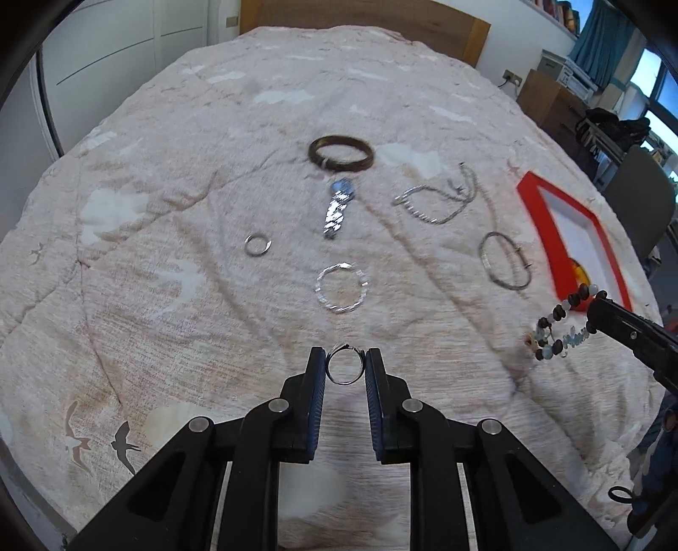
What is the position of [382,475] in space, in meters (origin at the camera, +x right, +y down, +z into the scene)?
(0.023, 0.114, 0.128)

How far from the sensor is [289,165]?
9.31 inches

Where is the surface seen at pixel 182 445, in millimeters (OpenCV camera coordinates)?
(-47, 45, 55)

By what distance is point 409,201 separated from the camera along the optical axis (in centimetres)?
24.0

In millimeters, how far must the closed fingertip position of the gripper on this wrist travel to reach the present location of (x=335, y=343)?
43

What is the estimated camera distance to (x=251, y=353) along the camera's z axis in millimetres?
158

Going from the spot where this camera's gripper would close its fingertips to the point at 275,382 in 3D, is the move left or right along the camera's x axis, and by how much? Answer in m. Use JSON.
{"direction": "left", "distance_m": 0.042}

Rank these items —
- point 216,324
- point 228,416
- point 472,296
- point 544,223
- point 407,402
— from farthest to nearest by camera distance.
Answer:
point 544,223 > point 472,296 > point 216,324 > point 228,416 > point 407,402

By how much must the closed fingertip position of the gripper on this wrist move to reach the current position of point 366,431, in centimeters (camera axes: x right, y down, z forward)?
(1.4, 5.4, 1.4)

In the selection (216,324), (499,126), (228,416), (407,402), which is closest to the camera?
(407,402)

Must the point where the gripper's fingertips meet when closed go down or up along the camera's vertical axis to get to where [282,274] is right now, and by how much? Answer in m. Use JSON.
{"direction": "up", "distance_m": 0.045}

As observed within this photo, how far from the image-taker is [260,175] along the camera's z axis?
8.78 inches

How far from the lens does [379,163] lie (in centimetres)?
26.6

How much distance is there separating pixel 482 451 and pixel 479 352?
0.141 m

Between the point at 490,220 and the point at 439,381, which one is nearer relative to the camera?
the point at 439,381

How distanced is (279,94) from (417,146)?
0.868 feet

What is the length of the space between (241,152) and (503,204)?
0.317 meters

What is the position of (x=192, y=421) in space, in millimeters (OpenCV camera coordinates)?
(-49, 43, 66)

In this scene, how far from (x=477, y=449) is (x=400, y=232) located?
0.188 metres

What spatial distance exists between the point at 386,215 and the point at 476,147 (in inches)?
11.64

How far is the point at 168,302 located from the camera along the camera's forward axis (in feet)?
0.526

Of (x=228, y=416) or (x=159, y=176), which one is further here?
(x=159, y=176)

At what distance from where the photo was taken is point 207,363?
14.8 cm

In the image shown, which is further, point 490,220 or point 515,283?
point 490,220

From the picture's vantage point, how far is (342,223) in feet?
0.712

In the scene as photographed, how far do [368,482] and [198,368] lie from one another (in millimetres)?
129

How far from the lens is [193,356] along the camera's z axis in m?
0.148
